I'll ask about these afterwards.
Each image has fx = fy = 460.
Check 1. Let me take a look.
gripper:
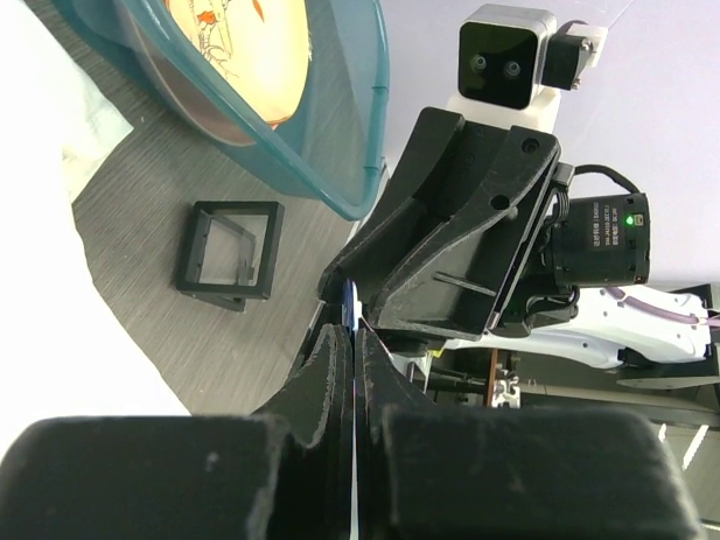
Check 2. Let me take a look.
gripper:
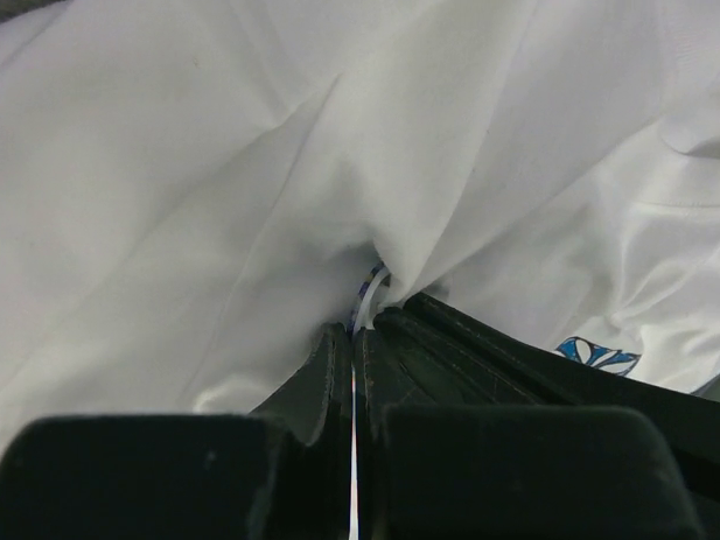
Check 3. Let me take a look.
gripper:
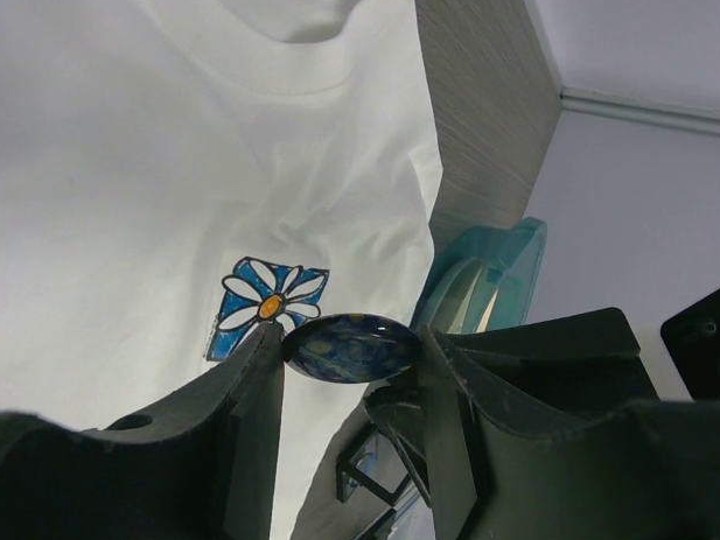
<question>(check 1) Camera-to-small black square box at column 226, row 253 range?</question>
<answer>About 14.8 in.</answer>
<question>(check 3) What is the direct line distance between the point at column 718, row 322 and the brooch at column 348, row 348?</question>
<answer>About 6.4 in.</answer>
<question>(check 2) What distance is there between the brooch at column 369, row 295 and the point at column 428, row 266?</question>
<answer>About 1.0 in.</answer>
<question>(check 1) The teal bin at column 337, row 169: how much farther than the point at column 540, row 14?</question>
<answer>About 10.4 in.</answer>
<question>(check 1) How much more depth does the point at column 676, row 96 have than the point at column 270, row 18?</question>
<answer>About 7.4 in.</answer>
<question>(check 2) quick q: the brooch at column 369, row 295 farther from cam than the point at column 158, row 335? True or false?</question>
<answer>True.</answer>
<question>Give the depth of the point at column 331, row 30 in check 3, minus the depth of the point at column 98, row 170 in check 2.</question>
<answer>5.7 in.</answer>
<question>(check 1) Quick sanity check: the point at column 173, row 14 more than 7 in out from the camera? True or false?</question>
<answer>True.</answer>
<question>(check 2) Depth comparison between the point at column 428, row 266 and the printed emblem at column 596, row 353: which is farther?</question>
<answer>The printed emblem at column 596, row 353.</answer>
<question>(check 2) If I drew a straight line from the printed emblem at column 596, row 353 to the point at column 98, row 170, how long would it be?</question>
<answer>About 10.7 in.</answer>
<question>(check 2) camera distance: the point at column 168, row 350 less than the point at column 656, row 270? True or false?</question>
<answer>True.</answer>
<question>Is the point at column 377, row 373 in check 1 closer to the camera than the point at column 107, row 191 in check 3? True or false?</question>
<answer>True.</answer>
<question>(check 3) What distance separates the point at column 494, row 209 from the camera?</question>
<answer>About 25.5 in.</answer>
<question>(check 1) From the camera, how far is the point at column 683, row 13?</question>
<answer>About 20.6 in.</answer>
